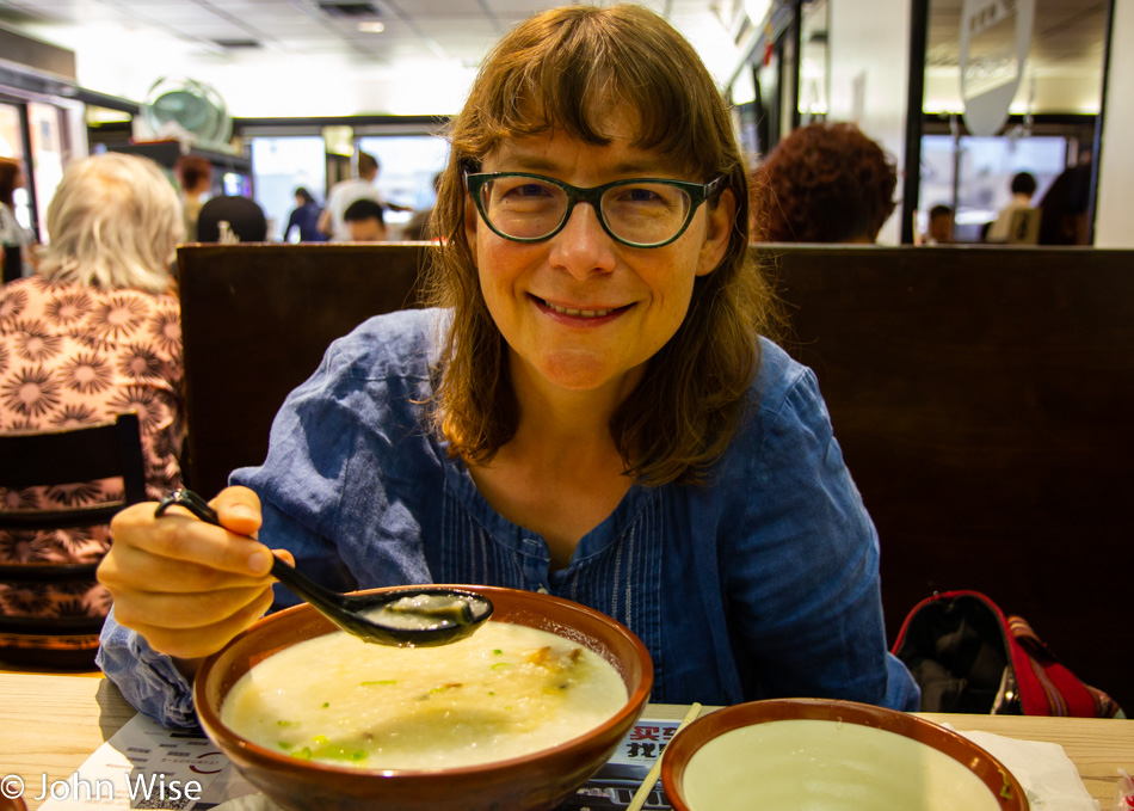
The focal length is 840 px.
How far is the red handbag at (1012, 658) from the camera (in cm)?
136.6
